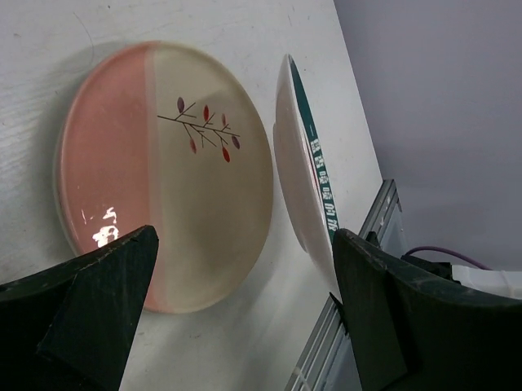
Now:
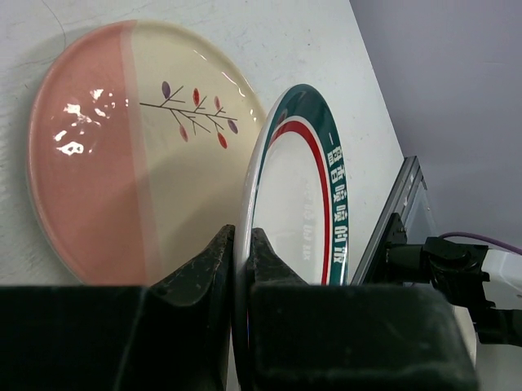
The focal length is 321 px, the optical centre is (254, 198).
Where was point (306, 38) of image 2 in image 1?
[302, 64]
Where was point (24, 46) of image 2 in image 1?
[57, 56]
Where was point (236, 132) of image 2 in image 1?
[238, 147]
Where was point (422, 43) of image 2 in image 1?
[405, 77]
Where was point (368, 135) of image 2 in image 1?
[352, 157]
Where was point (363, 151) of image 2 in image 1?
[347, 171]
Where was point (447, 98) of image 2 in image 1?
[424, 128]
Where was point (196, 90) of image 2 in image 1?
[206, 106]
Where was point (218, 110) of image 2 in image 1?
[224, 126]
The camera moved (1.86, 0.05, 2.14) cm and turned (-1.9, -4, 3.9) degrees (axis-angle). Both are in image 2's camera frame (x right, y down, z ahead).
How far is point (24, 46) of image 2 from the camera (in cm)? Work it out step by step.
Match in image 1: (57, 56)
Lens distortion: small
Corrected for the turn = (57, 56) rotated by (1.9, 4, -3.9) degrees = (75, 62)
Shift in x = 75 - 24 = 51 px
Pixels from centre = 75 - 254 = -179 px
Depth = (focal length * move right - pixels from centre * move ahead) / shift = (321 * 1.86 - (-179) * 2.14) / 51 = (597.06 - (-383.06)) / 51 = 980.12 / 51 = 19.2 cm
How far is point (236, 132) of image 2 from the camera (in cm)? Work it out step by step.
Match in image 1: (238, 147)
Lens distortion: small
Corrected for the turn = (238, 147) rotated by (1.9, 4, -3.9) degrees = (257, 137)
Shift in x = 257 - 236 = 21 px
Pixels from centre = 257 - 254 = 3 px
Depth = (focal length * move right - pixels from centre * move ahead) / shift = (321 * 1.86 - 3 * 2.14) / 21 = (597.06 - 6.42) / 21 = 590.64 / 21 = 28.1 cm
